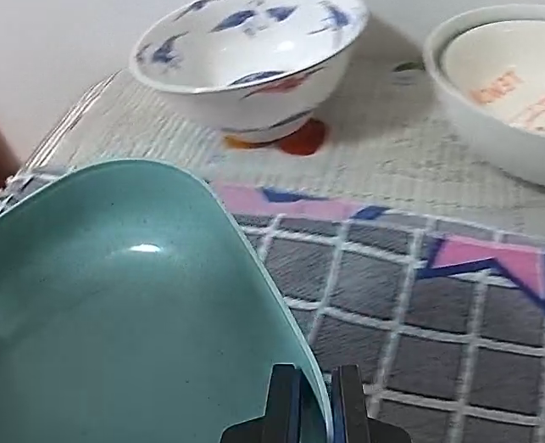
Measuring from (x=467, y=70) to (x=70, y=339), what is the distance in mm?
338

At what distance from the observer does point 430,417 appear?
0.752ft

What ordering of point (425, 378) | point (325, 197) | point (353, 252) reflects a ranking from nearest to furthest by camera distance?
point (425, 378)
point (353, 252)
point (325, 197)

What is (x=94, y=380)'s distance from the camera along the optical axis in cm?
14.5

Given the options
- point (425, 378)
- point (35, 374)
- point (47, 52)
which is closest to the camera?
point (35, 374)

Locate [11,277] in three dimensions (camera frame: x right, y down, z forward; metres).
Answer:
(-0.088, 0.018, 0.160)

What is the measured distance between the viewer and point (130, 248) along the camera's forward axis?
0.529 ft

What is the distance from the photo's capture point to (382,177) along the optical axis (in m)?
0.352

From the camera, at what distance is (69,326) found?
0.154 meters

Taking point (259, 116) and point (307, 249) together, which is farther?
point (259, 116)

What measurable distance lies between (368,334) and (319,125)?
0.199 metres

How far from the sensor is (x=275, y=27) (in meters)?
0.447

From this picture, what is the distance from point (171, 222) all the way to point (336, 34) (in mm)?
302

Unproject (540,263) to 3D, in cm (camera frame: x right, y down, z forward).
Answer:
(15.2, 2.3, 26.9)

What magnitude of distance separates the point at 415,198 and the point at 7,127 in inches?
24.25

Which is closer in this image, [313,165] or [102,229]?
[102,229]

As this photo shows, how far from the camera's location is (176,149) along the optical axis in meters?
0.420

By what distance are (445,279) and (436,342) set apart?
3.9cm

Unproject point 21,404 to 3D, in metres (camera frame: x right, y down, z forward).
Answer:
(-0.081, 0.056, 0.145)

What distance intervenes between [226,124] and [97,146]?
0.152 meters

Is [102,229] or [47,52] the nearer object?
[102,229]

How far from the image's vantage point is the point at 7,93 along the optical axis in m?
0.644

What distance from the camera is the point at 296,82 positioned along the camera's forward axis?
330 millimetres
